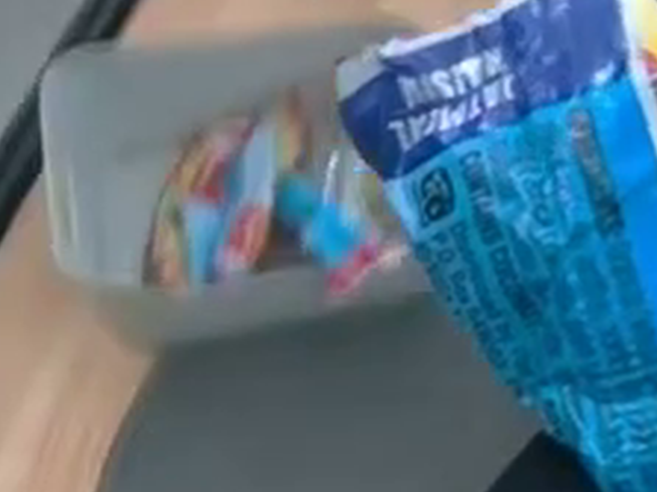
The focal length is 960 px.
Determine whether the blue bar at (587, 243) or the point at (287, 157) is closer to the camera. The blue bar at (587, 243)
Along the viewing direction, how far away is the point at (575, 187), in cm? 7.6 centimeters
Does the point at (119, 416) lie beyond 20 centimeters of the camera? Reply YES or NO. YES
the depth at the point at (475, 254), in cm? 8.2 centimeters
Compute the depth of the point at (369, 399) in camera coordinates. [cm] 51.4 centimeters
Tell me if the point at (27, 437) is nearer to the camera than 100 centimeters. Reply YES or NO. YES
